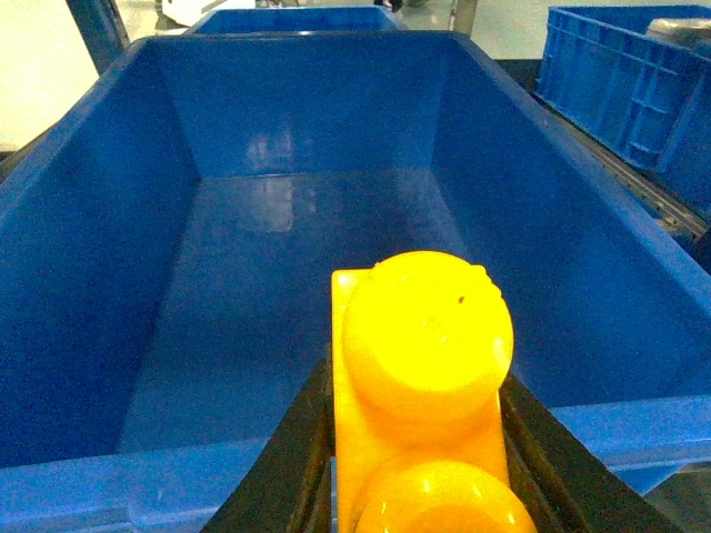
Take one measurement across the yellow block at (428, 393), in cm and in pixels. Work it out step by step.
Actual span ≈ 2.7 cm
Opposite edges: (335, 397), (497, 391)
Apparent span = √((497 - 335)² + (397 - 391)²) = 162 px
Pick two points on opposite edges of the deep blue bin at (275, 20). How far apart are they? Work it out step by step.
Actual span ≈ 33.4 cm
Opposite edges: (198, 22), (395, 17)
Apparent span = √((395 - 198)² + (22 - 17)²) = 197 px
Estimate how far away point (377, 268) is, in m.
0.081
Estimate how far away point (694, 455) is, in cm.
14.7
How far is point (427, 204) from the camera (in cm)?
54.8
